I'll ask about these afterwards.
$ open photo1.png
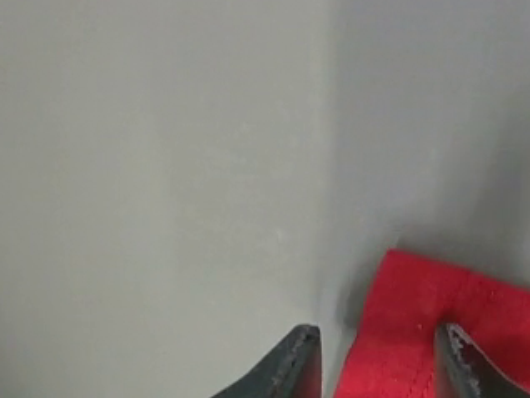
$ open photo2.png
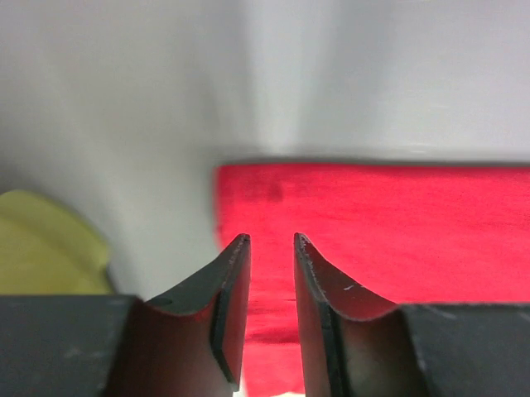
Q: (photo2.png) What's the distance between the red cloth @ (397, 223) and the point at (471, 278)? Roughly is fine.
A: Roughly 0.07 m in a straight line.
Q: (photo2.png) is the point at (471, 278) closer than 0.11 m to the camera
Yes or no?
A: no
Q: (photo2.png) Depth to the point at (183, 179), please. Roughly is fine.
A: Its depth is about 0.18 m.
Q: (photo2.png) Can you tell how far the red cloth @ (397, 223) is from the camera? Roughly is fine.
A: The red cloth @ (397, 223) sits about 0.18 m away.
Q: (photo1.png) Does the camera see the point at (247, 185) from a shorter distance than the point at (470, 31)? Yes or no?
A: no
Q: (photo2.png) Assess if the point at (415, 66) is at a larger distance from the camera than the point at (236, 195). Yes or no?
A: no
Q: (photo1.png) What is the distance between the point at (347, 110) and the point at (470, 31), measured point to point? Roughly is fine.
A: My estimate is 0.03 m.
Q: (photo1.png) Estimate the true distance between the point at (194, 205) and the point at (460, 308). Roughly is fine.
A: Roughly 0.07 m.
